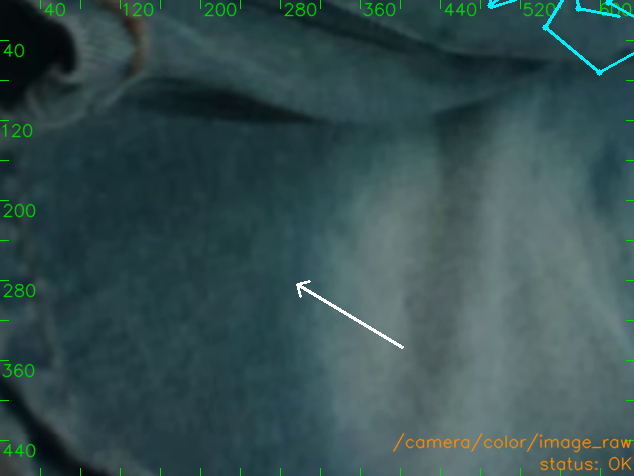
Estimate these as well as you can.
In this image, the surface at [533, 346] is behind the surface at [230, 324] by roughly 8.9 cm.
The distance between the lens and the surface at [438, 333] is 29.0 cm.
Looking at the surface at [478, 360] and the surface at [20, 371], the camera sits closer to the surface at [20, 371].
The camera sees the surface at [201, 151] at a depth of 23.7 cm.
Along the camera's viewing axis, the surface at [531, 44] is 31.1 cm out.
